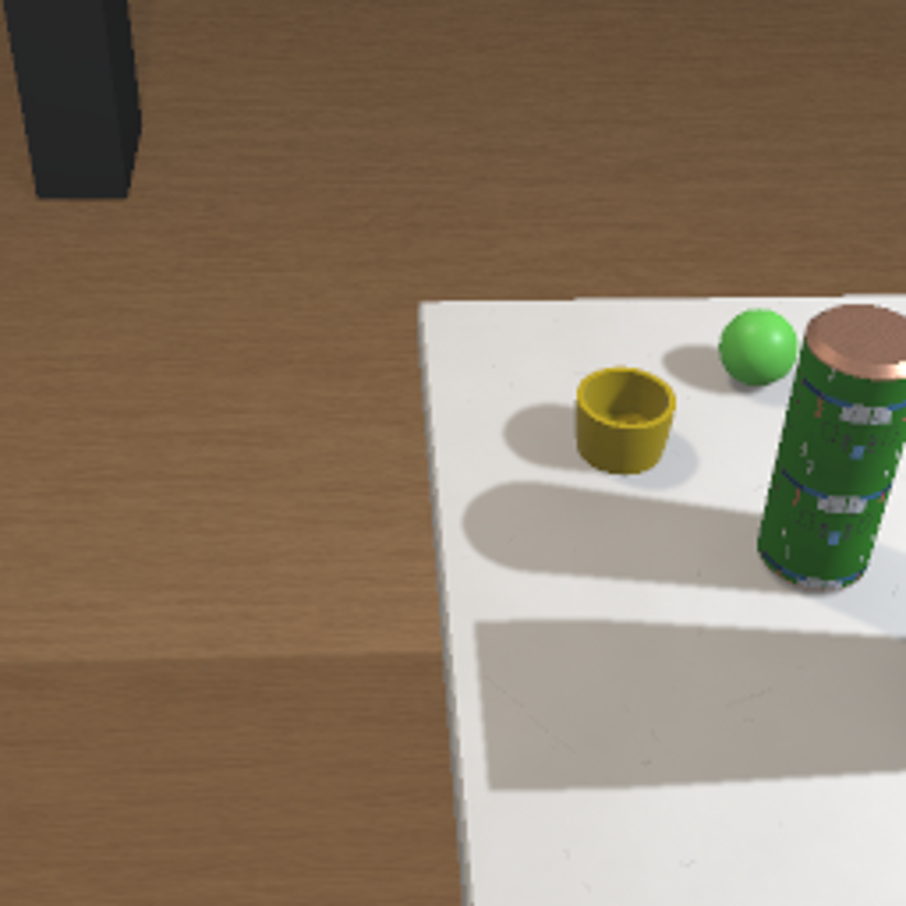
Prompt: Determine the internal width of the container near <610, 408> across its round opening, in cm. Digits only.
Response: 4

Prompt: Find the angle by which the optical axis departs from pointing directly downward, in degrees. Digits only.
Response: 50

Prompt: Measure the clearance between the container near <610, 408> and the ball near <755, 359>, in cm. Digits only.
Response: 5

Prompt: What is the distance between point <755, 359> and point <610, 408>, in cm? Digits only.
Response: 8

